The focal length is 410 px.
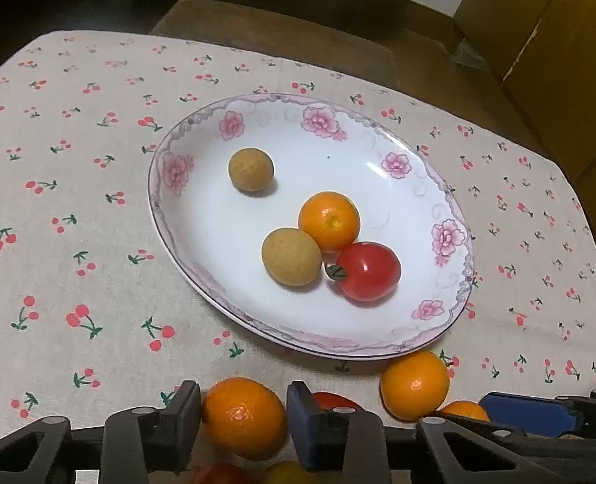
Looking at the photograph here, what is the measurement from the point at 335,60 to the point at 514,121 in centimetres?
78.7

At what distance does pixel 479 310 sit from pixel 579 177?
728mm

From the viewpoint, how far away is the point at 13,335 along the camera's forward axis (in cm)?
15.5

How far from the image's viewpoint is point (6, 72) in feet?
0.874

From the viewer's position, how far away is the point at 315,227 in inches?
8.20

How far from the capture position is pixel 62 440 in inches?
2.93

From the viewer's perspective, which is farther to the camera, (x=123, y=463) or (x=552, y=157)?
(x=552, y=157)

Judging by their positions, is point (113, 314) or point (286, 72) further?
point (286, 72)

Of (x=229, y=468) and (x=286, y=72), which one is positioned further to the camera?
(x=286, y=72)

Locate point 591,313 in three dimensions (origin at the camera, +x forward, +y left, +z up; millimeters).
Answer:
(290, -260, -51)

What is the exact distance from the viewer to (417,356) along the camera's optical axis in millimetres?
187

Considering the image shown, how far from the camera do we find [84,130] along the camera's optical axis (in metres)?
0.247

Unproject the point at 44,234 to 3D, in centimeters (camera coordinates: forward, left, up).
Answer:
(19.1, 13.4, 0.7)

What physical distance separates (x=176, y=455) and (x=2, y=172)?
215 millimetres

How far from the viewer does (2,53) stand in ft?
1.158

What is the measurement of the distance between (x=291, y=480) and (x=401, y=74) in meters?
1.125

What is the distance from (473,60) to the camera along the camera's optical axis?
1.174 m

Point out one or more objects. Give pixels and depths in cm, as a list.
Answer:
- white flowered plate [189, 201]: 21.5 cm
- cherry-print cloth [1, 267]: 17.1 cm
- orange [245, 418]: 13.2 cm
- red tomato [368, 271]: 20.0 cm
